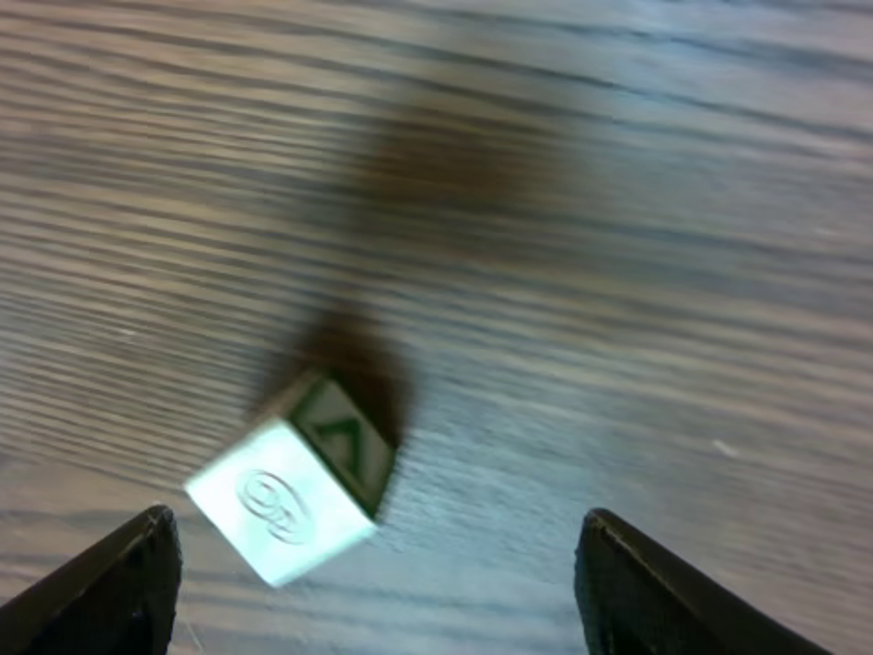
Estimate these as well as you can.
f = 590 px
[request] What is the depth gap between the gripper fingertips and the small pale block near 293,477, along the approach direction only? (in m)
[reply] 0.020 meters ahead.
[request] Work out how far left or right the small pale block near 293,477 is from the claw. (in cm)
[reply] Estimate: 1.6 centimeters to the left.
